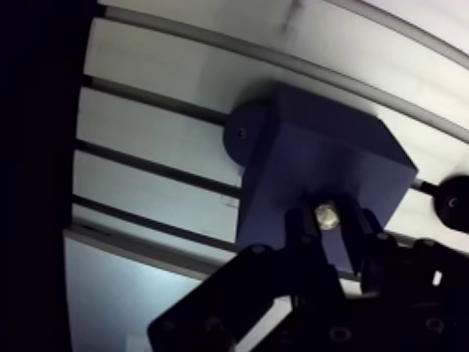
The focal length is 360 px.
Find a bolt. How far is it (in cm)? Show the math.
Pixel: (327, 215)
Edges: (322, 204), (332, 230)
Size in pixels = √((332 − 322)² + (230 − 204)²) = 28 px
Actual size ≈ 1.4 cm
Distance = focal length × actual size ÷ size in pixels = 360 × 1.4 ÷ 28 = 18.0 cm
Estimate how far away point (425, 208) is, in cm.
26.8
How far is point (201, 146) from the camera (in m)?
0.244
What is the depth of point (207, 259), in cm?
29.1
